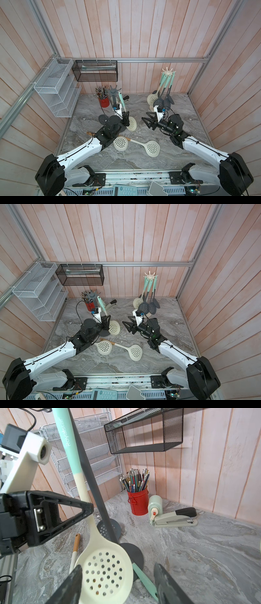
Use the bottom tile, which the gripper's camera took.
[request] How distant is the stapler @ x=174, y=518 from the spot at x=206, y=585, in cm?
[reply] 20.5 centimetres
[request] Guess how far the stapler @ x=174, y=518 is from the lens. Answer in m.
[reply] 0.456 metres
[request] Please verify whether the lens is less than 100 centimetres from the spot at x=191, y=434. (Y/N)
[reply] Y
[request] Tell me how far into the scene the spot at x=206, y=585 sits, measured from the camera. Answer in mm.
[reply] 304 millimetres
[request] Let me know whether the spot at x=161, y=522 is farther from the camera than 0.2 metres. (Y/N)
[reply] Y
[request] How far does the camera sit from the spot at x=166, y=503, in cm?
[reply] 60.9 centimetres
